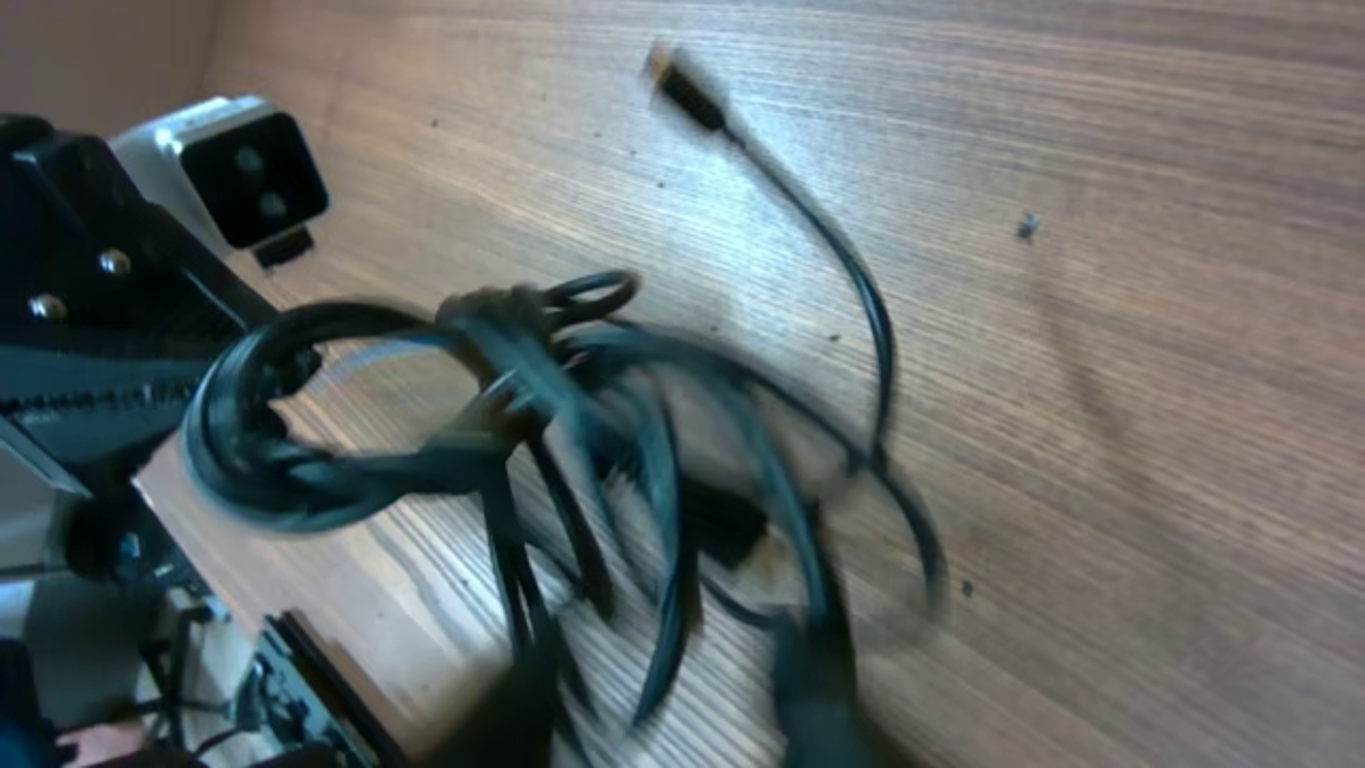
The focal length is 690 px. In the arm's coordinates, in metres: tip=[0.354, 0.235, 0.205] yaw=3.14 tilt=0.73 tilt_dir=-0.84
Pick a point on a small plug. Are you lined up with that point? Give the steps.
Small plug: pixel (679, 82)
Going straight down, the gripper lands at: (953, 512)
Gap right in the image ≈ -0.129 m
Gap up in the image ≈ 0.216 m
Image right, in the arm's axes = (cos(yaw), sin(yaw)) = (cos(3.14), sin(3.14)) = (-1.000, 0.002)
Image up, in the arm's axes = (-sin(yaw), cos(yaw)) = (-0.002, -1.000)
Move = gap right · image right + gap up · image up = -0.129 · (-1.000, 0.002) + 0.216 · (-0.002, -1.000) = (0.129, -0.216) m
New position = tip + move = (0.354, 0.235) + (0.129, -0.216) = (0.483, 0.019) m
Distance to move = √(0.129² + (-0.216)²) = 0.252 m
Lined up (within 0.02 m)? 0.252 ≥ 0.02, so no
